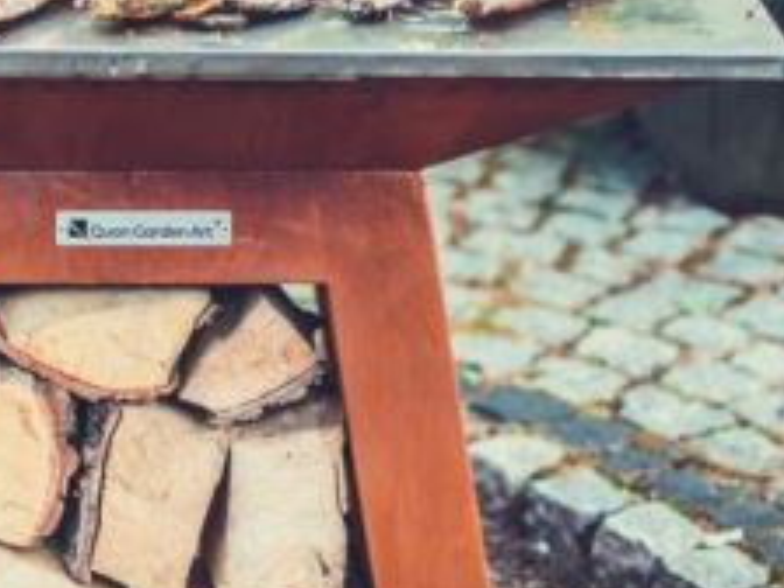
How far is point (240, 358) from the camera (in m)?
3.439
